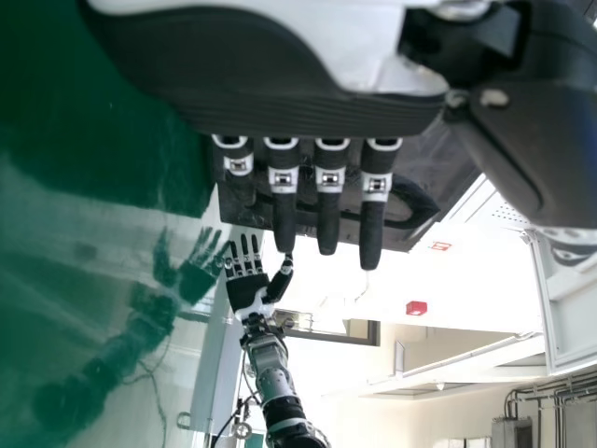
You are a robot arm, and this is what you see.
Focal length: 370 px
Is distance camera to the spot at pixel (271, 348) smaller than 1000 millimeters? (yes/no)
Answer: yes
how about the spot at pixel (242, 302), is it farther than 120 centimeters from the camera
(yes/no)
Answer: no
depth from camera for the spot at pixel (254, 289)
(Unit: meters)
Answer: ~0.580 meters
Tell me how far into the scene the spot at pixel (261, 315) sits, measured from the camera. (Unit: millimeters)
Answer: ~539 millimeters
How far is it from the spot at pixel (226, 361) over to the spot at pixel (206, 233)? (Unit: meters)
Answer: ~0.446 meters
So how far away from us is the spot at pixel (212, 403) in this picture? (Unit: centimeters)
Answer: ~69.1 centimeters
